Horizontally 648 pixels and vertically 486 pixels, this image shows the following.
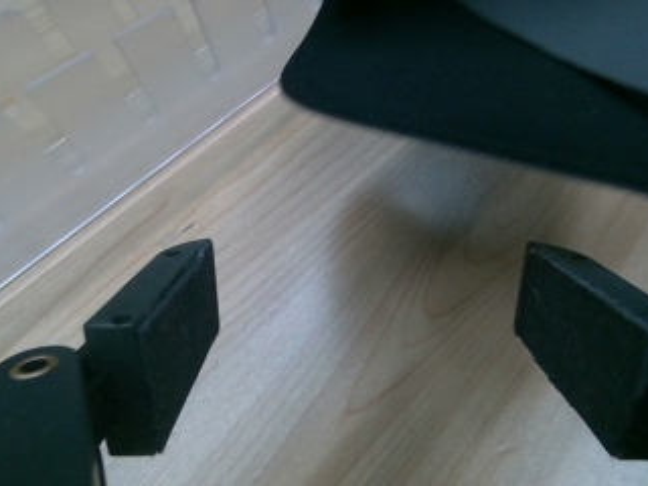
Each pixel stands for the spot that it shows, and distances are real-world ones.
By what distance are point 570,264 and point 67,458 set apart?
9.5 centimetres

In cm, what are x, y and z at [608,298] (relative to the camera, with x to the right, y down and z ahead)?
(5.2, 1.0, 7.9)

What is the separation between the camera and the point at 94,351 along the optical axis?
70mm

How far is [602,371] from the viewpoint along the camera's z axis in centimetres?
8.1

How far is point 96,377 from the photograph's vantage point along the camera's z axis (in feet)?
0.23

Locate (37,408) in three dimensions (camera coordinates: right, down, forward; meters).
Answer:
(-0.037, 0.022, 0.057)

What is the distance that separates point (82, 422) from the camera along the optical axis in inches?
2.16

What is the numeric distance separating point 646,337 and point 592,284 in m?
0.02

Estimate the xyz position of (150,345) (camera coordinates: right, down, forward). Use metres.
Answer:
(-0.029, 0.017, 0.073)

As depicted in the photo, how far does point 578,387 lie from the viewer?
0.289ft

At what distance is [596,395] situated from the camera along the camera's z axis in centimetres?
8.3

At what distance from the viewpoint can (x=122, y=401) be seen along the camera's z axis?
7.3 centimetres

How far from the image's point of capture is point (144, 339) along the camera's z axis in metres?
0.07

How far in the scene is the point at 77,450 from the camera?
5.1 centimetres

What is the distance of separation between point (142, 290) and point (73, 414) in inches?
1.13
